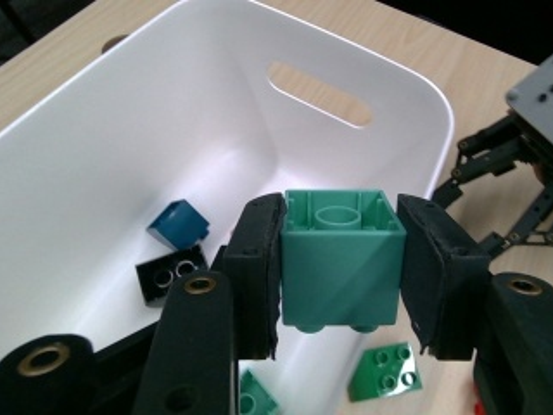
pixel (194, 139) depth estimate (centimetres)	31.1
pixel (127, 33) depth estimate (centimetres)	44.0
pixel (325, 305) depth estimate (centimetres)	9.6
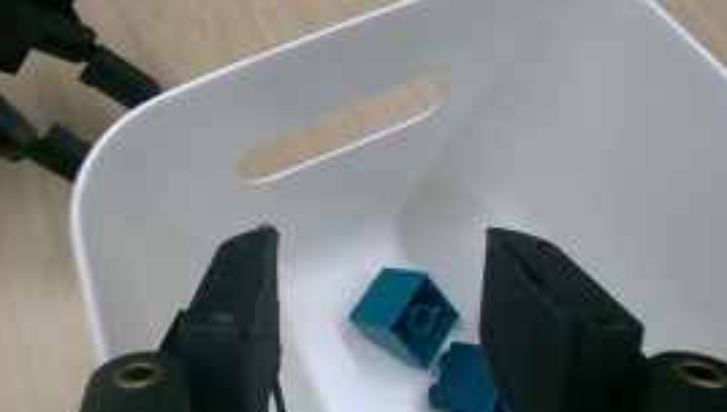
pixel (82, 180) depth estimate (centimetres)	14.9
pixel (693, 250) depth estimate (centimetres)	20.7
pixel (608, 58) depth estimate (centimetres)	20.1
